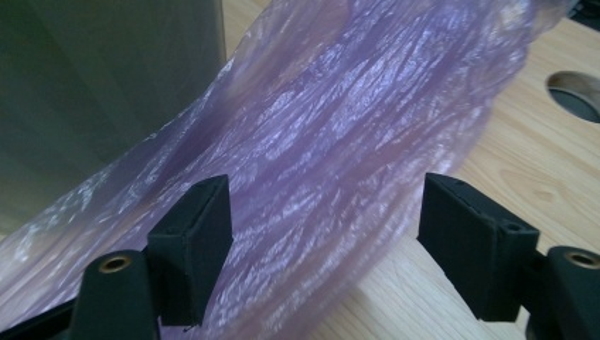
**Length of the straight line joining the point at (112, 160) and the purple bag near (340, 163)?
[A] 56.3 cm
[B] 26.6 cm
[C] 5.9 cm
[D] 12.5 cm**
D

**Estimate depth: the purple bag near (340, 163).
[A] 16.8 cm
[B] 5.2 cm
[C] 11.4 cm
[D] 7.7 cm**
A

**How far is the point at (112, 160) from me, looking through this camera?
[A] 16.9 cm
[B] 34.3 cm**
A

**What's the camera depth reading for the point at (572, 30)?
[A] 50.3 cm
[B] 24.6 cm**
B

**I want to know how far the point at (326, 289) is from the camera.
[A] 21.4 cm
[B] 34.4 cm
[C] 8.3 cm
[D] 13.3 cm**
D

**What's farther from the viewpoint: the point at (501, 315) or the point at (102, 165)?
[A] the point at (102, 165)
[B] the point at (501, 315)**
A

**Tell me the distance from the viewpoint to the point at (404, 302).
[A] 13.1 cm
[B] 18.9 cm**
A

